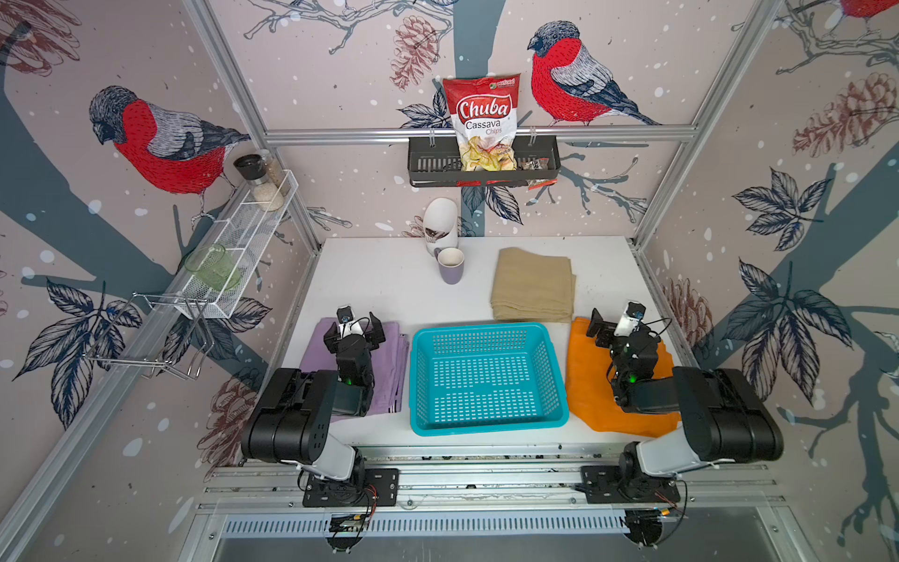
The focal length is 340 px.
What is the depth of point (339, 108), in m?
0.92
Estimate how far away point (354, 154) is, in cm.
103.3
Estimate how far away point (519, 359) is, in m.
0.95
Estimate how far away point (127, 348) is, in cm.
57.1
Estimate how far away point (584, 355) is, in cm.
92.2
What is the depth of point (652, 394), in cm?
63.1
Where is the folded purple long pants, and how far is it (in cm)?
(391, 360), 91.5 cm
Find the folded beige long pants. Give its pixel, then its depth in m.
(527, 286), 1.081 m
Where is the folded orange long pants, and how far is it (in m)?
(591, 393), 0.861 m
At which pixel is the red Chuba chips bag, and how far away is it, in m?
(483, 110), 0.815 m
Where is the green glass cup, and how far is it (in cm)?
(211, 263), 72.3 cm
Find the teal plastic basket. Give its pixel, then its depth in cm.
(482, 377), 91.1 cm
